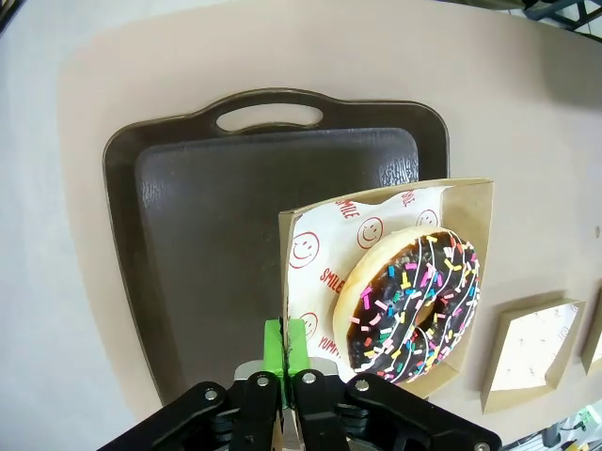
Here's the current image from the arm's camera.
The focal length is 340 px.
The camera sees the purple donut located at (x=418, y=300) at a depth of 15.2 centimetres.
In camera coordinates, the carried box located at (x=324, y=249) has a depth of 15.1 centimetres.
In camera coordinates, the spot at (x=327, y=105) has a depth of 24.8 centimetres.
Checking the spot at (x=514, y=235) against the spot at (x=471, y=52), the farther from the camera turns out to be the spot at (x=514, y=235).
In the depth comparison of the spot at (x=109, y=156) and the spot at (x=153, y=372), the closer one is the spot at (x=109, y=156).
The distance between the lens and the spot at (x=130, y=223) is 28.0 centimetres.
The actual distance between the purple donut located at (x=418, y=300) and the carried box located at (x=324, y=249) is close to 5.1 centimetres.
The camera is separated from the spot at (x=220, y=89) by 26.5 centimetres.
